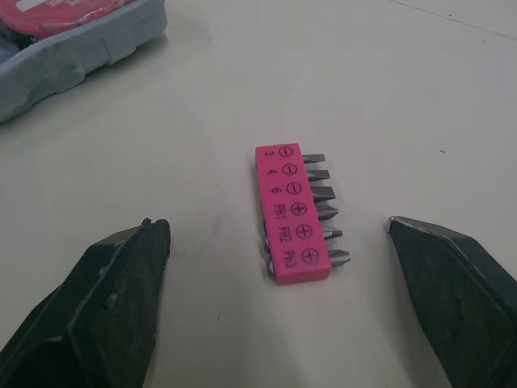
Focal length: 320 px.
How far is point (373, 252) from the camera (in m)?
0.10
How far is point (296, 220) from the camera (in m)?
0.09
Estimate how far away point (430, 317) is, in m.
0.07
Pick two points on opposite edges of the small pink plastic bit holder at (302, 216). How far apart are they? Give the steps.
Physical span ≈ 4.5 cm
Endpoints: (295, 144), (310, 280)
Span in pixels = sqrt((310 - 295)^2 + (280 - 144)^2) = 137 px
